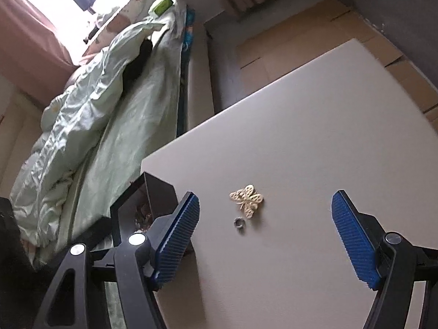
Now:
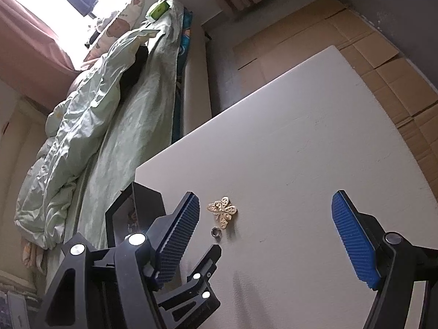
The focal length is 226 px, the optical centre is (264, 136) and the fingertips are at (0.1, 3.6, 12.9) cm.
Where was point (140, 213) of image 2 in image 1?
[153, 205]
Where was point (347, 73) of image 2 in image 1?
[373, 64]
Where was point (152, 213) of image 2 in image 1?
[164, 206]
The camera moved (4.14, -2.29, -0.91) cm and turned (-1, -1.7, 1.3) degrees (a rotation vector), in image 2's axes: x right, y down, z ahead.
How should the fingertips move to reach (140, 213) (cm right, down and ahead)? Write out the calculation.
Match in image 1: (153, 205)
Lens distortion: too large to triangulate
Depth ≈ 26.6 cm
Right of the camera ≈ -17.4 cm
Down from the camera ≈ 10.8 cm
From the fingertips = (right, down, depth) − fingertips = (-17.4, 10.8, 26.6) − (0.1, 3.6, 12.9) = (-17.5, 7.2, 13.7) cm
Is that point where the fingertips would close? no
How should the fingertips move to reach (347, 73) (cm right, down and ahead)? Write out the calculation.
Match in image 1: (373, 64)
Lens distortion: too large to triangulate
Depth ≈ 26.3 cm
Right of the camera ≈ 10.4 cm
Down from the camera ≈ -7.9 cm
From the fingertips = (right, down, depth) − fingertips = (10.4, -7.9, 26.3) − (0.1, 3.6, 12.9) = (10.3, -11.5, 13.4) cm
Is that point where the fingertips would close? no
